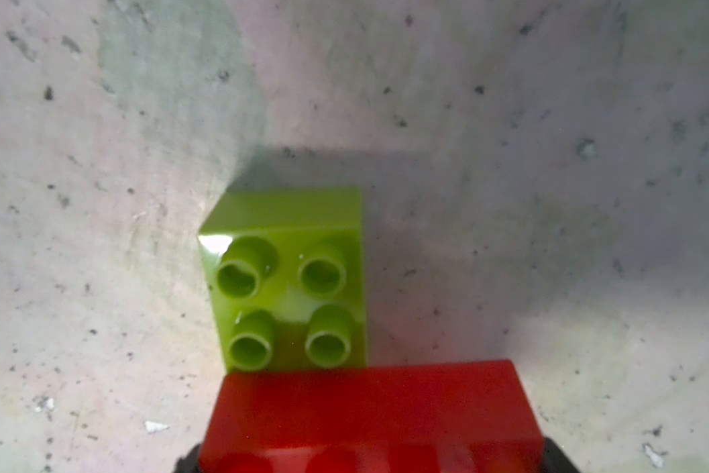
The correct sideways move for the gripper to avoid the lime brick near column 289, row 271 is to the right.
The vertical direction in the picture that takes the red brick near column 373, row 404 to the lime brick near column 289, row 271 is up.
